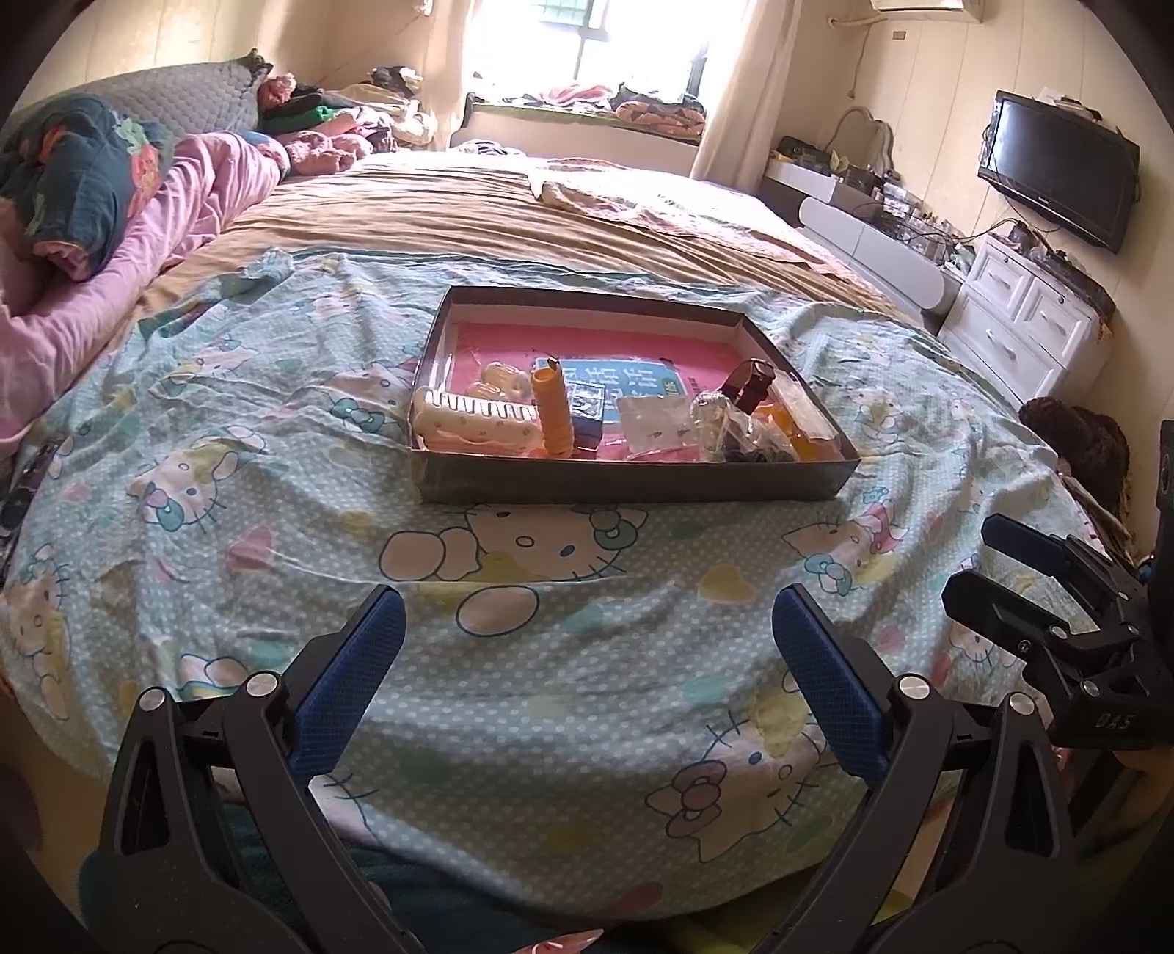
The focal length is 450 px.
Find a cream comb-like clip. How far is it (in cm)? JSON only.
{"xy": [472, 425], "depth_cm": 24.6}
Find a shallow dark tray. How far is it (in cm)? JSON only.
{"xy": [632, 481], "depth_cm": 25.6}
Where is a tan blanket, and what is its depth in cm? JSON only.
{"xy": [515, 213], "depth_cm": 75.1}
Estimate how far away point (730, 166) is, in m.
2.302
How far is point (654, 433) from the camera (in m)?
0.304
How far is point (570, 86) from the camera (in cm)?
225.6
